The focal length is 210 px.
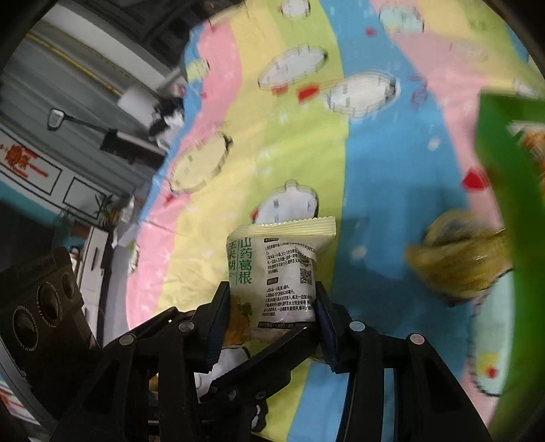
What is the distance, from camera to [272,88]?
0.324 meters

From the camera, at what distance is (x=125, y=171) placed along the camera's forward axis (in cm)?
151.1

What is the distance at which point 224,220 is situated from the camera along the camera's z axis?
25.2cm

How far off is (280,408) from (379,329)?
102 mm

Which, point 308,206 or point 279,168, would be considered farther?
point 279,168

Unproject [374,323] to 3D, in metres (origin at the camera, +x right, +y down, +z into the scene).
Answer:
(0.072, 0.063, 0.123)

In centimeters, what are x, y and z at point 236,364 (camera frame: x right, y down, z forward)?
(-3.1, 11.9, 16.1)

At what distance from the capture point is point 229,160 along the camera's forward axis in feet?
0.968

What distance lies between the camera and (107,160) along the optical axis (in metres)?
1.346

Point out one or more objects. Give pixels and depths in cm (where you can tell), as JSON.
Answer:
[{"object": "white snack packet", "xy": [273, 272], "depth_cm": 10.8}, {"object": "open green box", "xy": [504, 204]}, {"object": "crumpled yellow packet", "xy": [453, 262]}]

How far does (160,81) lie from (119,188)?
131.7 centimetres

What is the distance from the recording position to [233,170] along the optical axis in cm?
28.0

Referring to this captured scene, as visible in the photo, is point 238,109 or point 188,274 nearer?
point 188,274

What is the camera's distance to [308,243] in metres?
0.117

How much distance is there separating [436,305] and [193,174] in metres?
0.367

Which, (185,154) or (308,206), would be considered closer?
(308,206)

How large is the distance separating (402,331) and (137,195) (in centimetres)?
218.3

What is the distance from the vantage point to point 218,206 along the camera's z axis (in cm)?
26.8
